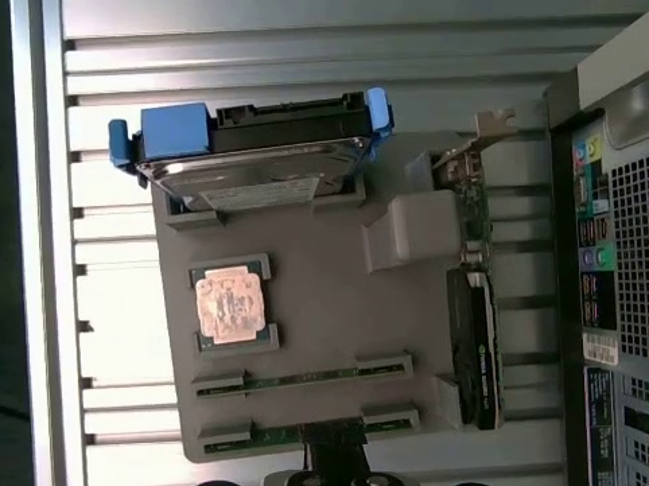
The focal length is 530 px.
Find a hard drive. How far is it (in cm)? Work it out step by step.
Position in the image: (243, 158)
Edge pixels: (115, 165), (376, 144)
Apparent span = √((376 − 115)² + (165 − 144)²) = 262 px
True span ≈ 11.1 cm
Distance = focal length × true span ÷ apparent span = 530 × 11.1 ÷ 262 = 22.5 cm
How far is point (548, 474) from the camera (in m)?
0.374
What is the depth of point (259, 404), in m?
0.363
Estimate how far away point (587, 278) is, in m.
0.348
